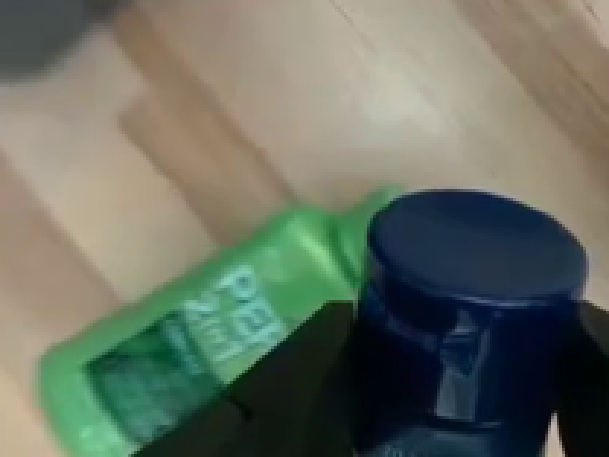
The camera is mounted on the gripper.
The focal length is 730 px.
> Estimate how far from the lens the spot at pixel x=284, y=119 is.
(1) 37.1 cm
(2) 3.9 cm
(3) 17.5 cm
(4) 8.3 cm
(3) 17.5 cm
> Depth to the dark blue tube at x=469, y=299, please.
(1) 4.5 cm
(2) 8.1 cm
(2) 8.1 cm
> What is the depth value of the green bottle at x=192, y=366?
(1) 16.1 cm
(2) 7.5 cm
(1) 16.1 cm
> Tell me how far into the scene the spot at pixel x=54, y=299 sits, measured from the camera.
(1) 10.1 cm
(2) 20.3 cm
(2) 20.3 cm
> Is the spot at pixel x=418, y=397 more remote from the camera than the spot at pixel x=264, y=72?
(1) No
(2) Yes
(1) No
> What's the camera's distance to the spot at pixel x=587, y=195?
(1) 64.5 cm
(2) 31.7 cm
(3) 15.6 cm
(3) 15.6 cm
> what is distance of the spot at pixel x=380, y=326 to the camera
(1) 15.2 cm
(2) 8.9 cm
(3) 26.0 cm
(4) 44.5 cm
(2) 8.9 cm
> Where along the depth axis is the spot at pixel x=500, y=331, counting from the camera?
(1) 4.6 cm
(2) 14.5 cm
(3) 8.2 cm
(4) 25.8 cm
(3) 8.2 cm
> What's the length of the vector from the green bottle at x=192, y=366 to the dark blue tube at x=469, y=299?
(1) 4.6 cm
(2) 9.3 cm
(2) 9.3 cm
